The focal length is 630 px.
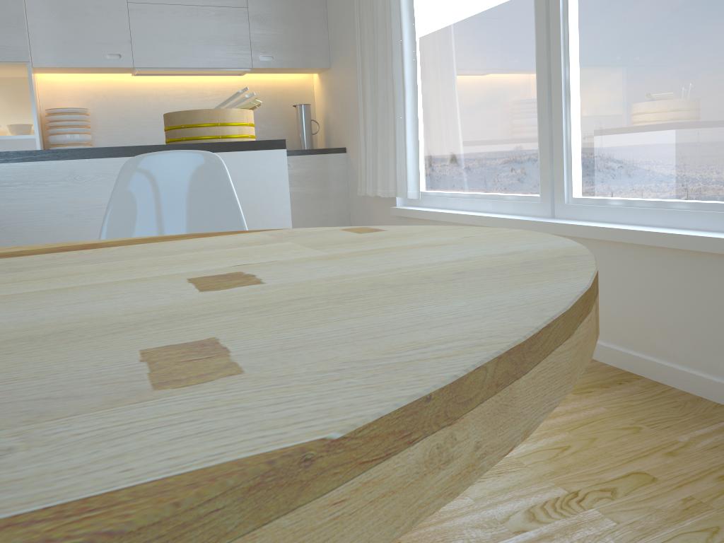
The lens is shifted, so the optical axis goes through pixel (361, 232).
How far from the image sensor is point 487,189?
126 inches

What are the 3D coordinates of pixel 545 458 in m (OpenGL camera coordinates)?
(0.50, -0.62, -1.72)

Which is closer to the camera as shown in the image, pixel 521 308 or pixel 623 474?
pixel 521 308

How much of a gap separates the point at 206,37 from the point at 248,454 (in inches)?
174

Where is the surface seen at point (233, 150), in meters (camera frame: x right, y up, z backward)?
(-0.50, 0.32, -2.46)

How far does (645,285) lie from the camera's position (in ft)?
7.35

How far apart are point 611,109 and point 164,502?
2493 millimetres

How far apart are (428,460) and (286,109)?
4.84 m

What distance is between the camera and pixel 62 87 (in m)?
4.33

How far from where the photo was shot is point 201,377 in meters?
0.36

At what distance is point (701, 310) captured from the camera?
2046 millimetres

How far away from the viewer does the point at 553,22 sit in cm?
261

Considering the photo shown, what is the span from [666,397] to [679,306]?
0.31 metres

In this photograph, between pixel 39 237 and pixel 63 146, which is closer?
pixel 39 237

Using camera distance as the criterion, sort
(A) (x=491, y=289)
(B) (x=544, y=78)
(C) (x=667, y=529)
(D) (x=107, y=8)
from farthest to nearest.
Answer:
(D) (x=107, y=8), (B) (x=544, y=78), (C) (x=667, y=529), (A) (x=491, y=289)

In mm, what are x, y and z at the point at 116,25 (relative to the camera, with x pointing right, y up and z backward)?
(-1602, 1345, -4081)

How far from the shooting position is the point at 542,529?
1.40 metres

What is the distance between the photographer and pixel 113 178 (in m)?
2.29

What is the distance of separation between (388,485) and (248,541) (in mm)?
78

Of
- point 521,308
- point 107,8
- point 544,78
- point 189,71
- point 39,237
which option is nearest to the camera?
point 521,308

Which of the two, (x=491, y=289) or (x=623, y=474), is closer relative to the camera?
(x=491, y=289)

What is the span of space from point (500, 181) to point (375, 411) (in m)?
2.91

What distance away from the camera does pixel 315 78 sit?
5.01 m
